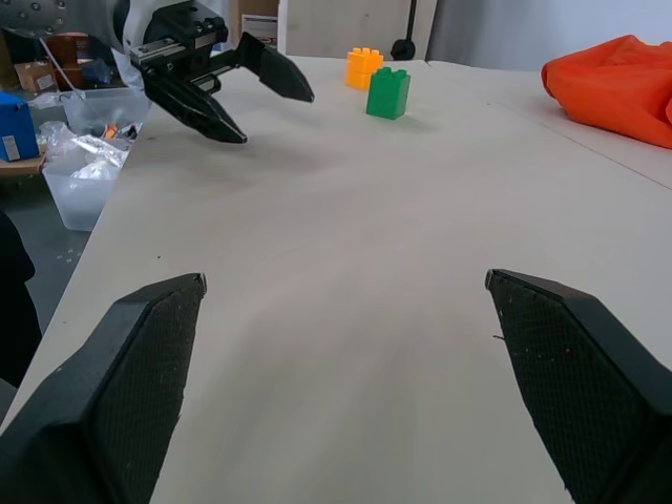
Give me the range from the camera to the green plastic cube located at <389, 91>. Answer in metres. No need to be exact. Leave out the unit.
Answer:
0.39
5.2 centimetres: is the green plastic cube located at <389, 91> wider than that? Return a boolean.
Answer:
False
